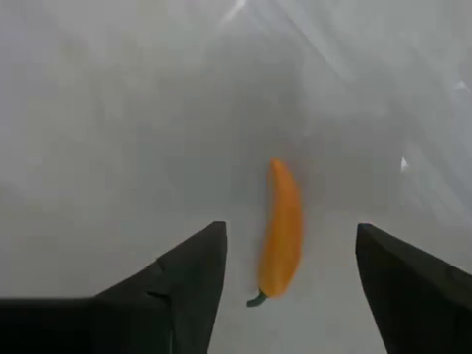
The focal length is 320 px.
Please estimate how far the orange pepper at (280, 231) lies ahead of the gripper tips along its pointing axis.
15 mm.
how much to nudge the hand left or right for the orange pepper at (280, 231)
Left by 4 mm.
